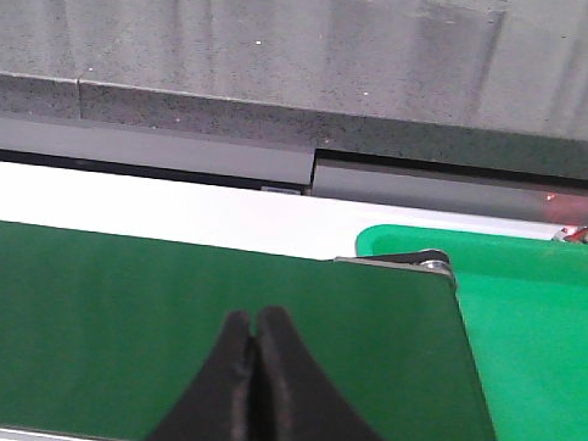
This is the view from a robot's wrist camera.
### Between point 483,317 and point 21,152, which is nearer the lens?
point 483,317

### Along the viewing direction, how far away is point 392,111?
55.4 centimeters

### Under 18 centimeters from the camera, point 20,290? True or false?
false

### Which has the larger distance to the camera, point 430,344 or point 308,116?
point 308,116

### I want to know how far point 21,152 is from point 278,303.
36.4 centimeters

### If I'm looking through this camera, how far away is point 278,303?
35.8 centimeters

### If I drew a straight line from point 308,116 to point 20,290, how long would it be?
29.7 centimeters

